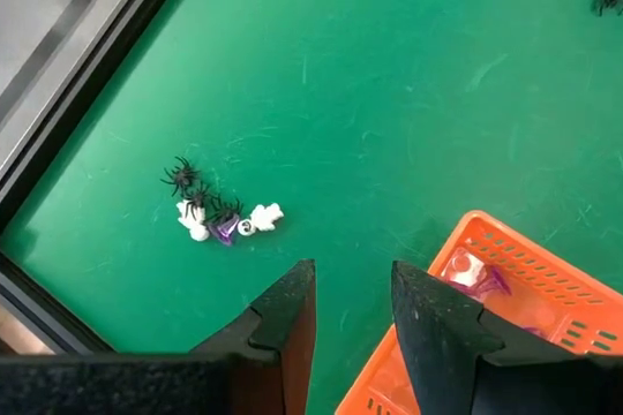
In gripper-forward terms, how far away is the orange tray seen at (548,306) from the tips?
119 mm

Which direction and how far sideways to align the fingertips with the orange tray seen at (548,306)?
145 mm to the right

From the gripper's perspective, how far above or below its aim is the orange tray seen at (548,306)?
92 mm down

